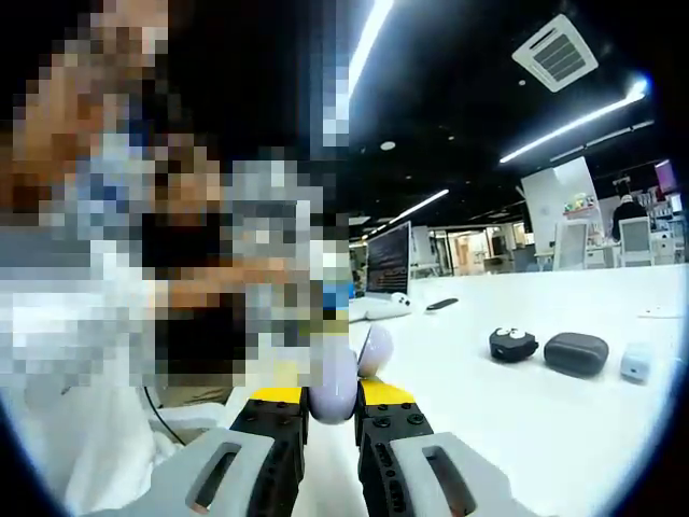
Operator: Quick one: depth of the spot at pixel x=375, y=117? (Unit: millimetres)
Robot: 2244 millimeters
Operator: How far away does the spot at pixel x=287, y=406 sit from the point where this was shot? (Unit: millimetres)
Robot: 75 millimeters
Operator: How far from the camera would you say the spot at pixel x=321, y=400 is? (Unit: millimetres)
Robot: 84 millimeters
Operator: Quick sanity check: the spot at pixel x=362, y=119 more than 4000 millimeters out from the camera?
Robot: No
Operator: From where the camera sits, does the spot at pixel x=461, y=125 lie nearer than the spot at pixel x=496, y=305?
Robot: No
